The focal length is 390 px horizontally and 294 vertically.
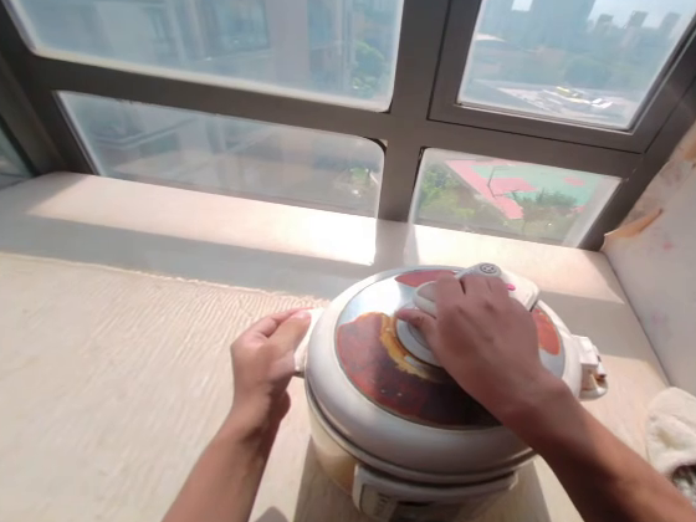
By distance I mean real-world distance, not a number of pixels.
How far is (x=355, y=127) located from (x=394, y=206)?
0.826 ft

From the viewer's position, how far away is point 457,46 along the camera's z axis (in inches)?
23.77

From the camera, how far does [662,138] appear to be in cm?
59.8

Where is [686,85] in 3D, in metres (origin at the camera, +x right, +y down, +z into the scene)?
(0.574, -0.403, 0.515)

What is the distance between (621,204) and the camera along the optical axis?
2.406 feet

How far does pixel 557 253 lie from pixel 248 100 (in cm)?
81.2

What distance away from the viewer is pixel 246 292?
751 mm

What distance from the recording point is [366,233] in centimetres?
89.3

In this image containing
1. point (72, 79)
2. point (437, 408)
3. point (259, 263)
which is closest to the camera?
point (437, 408)

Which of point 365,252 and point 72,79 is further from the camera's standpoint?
point 72,79

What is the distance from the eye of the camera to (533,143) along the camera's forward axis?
69.2 centimetres

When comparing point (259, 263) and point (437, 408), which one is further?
point (259, 263)

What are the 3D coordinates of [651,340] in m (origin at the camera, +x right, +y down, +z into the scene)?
(0.536, 0.197, 0.611)

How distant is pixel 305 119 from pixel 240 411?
725 millimetres

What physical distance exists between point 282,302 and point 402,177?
0.426 meters

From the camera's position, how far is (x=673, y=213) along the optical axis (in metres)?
0.590

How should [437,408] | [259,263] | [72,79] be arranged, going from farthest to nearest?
[72,79], [259,263], [437,408]

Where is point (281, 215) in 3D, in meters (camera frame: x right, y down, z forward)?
(-0.154, -0.148, 0.989)

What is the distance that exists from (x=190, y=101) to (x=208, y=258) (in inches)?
18.52

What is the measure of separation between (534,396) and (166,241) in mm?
793

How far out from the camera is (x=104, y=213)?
970 mm

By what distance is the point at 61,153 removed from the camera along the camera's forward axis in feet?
3.551
